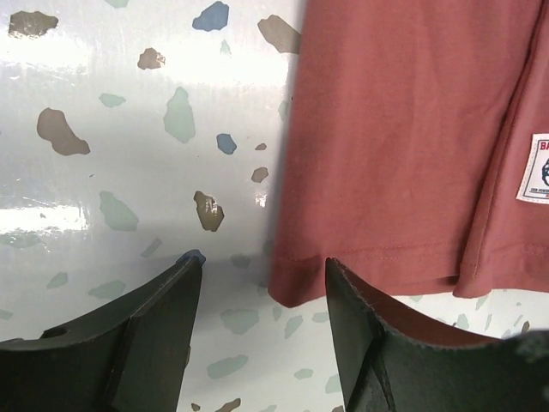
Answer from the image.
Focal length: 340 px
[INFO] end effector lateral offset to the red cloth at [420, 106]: 8.2 cm to the right
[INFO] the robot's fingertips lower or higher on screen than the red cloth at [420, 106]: lower
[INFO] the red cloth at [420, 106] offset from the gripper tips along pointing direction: 7.5 cm
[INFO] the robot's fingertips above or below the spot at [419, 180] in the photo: below
